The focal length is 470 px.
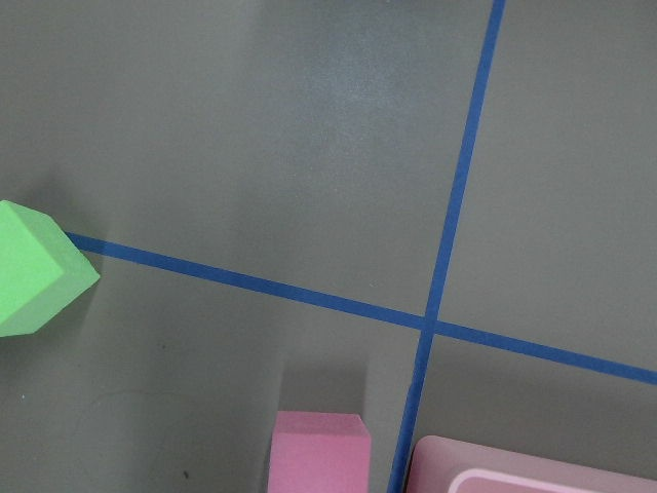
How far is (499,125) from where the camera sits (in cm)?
37.7

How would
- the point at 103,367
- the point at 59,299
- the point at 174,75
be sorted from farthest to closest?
1. the point at 174,75
2. the point at 103,367
3. the point at 59,299

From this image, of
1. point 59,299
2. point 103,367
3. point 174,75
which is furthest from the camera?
point 174,75

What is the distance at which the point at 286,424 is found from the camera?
305 mm

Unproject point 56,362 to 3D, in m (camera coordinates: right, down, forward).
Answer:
(-0.195, 0.084, 0.339)

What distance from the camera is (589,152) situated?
0.379 meters

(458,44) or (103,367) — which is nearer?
(103,367)

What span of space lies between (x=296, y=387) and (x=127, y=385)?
0.121 metres

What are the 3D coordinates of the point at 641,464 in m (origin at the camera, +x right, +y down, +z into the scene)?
(0.237, 0.167, 0.356)

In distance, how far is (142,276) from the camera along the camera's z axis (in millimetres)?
349

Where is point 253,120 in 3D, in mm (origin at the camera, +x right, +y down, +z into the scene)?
(-58, -96, 366)

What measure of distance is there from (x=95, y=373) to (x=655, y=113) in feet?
1.577

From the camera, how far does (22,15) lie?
36.4 centimetres

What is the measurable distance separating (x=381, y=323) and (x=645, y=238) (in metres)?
0.222

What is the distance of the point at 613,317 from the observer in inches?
14.44

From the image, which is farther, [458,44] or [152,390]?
[458,44]

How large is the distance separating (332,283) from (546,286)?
0.546ft

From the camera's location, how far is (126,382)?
34.0cm

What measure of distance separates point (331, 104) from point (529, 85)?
0.162 m

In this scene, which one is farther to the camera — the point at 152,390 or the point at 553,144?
the point at 553,144

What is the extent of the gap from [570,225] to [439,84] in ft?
0.497

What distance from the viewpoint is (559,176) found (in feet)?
1.233

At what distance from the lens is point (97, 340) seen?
1.123ft
